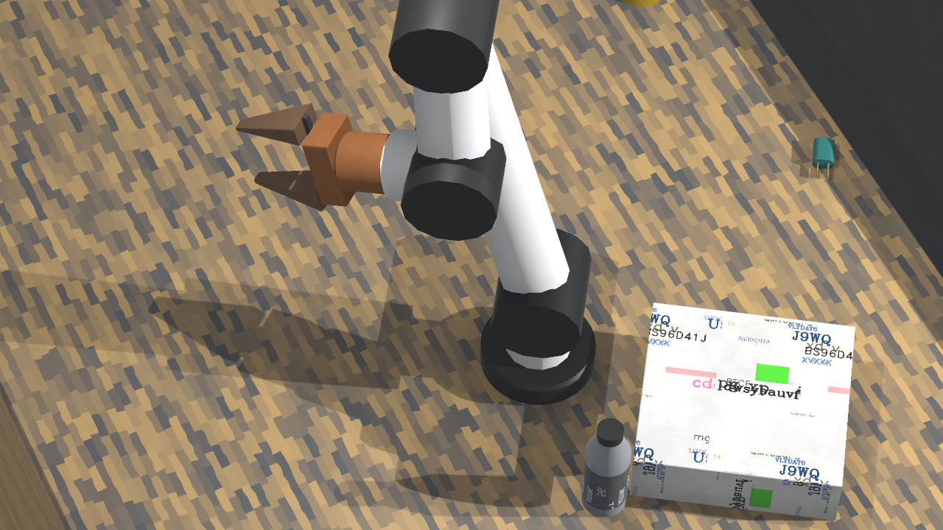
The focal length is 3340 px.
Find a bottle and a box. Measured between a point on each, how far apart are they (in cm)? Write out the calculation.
Bottle: pixel (606, 470), depth ≈ 366.5 cm
Box: pixel (743, 411), depth ≈ 374.6 cm
Gap in the image plane ≈ 16.8 cm
Depth gap = 374.6 − 366.5 = 8.1 cm
Distance = √(gap in the image plane² + depth gap²) = √(16.8² + 8.1²) = 18.7 cm
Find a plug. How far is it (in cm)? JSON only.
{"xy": [823, 154], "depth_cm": 403.5}
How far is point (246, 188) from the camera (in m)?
4.011
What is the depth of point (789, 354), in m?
3.794
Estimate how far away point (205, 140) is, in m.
4.054
